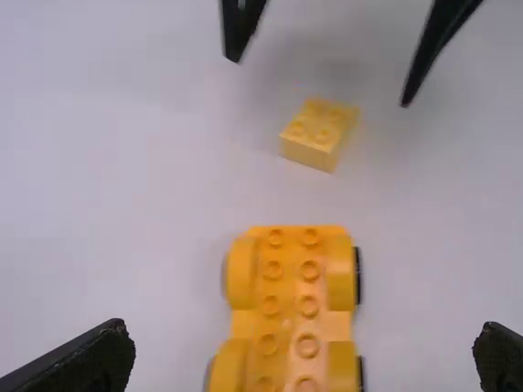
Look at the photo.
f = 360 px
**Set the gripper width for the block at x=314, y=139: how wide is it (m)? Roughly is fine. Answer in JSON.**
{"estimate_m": 0.03}

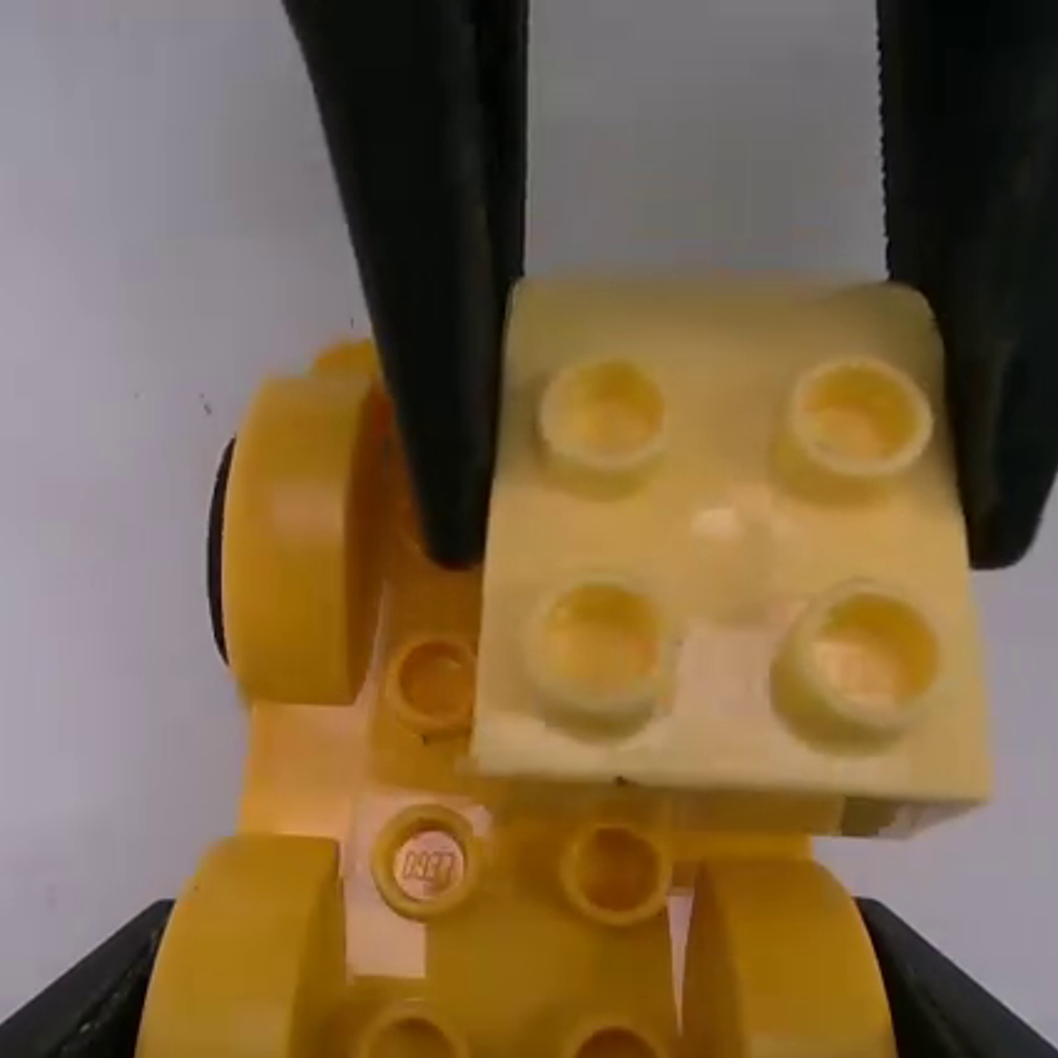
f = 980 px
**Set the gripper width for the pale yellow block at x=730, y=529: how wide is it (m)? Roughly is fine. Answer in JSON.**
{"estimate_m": 0.03}

